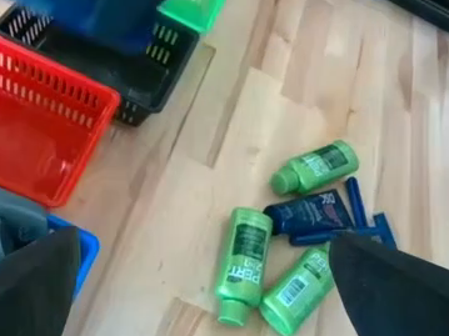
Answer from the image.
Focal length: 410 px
[INFO] fingertip plane to the dark blue packet located at <315, 211> (inches): 9.6
[INFO] the black basket located at <140, 71> depth (inches): 16.1
[INFO] the black basket located at <140, 71> left/right of gripper: left
[INFO] the dark blue packet located at <315, 211> lateral offset from jaws (inches): 4.9 right
[INFO] Own-frame vertical end effector shift toward the black basket located at <140, 71>: up
